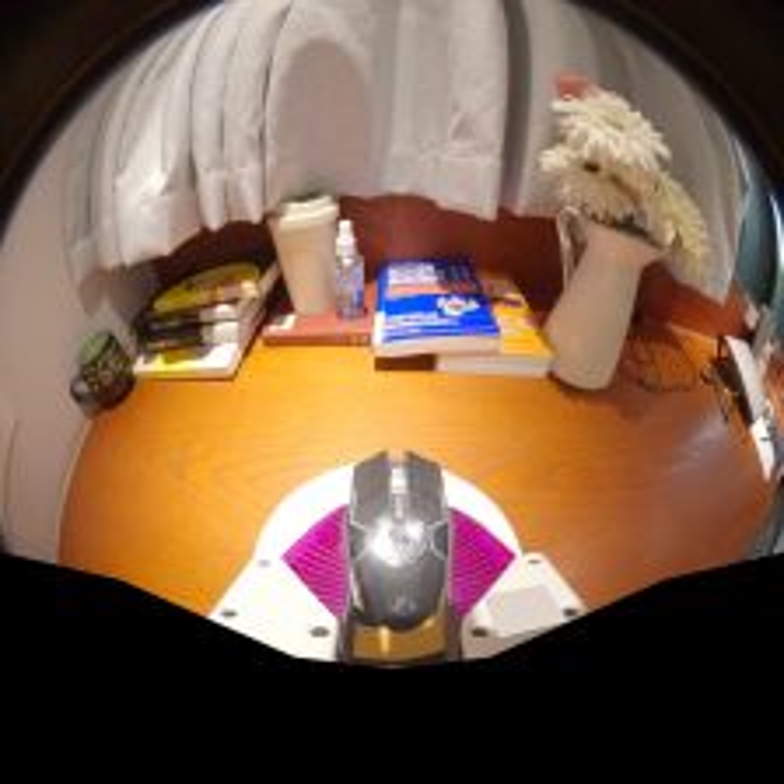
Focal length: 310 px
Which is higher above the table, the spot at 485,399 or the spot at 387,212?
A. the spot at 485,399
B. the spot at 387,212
B. the spot at 387,212
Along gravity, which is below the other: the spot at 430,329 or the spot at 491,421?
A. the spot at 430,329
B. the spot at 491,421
B. the spot at 491,421
